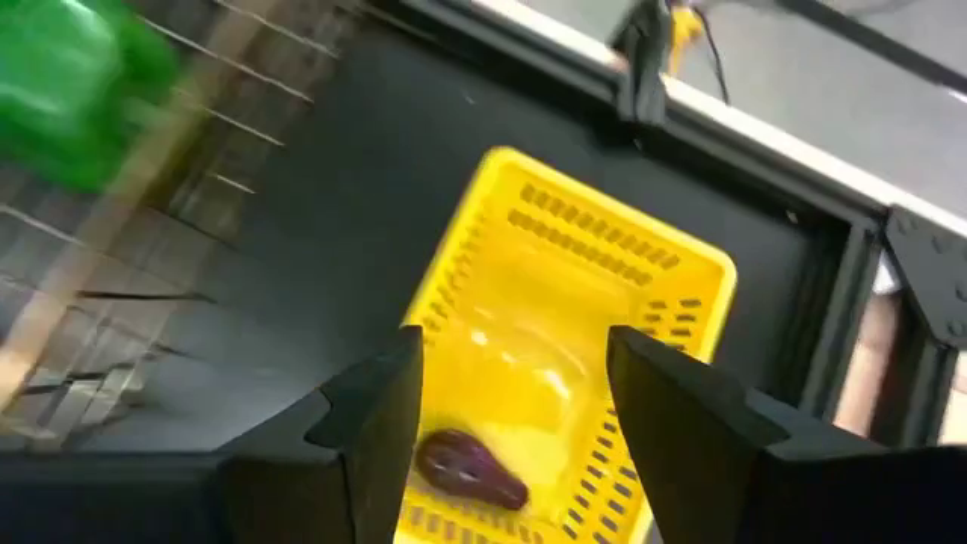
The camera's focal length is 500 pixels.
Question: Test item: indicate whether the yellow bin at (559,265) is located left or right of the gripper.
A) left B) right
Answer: B) right

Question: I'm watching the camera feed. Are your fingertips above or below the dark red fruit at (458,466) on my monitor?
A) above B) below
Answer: A) above

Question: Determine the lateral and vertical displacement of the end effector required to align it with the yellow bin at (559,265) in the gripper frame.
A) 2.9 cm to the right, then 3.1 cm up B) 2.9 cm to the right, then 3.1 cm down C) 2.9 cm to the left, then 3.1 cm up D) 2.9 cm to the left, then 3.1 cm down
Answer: B) 2.9 cm to the right, then 3.1 cm down

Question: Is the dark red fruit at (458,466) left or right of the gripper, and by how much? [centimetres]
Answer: 2.0 cm to the left

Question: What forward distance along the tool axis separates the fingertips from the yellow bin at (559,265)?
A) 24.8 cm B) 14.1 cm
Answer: B) 14.1 cm

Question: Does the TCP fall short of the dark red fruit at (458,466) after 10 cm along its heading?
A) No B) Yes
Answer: A) No

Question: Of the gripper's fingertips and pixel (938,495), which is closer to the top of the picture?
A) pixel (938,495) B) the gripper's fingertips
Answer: B) the gripper's fingertips

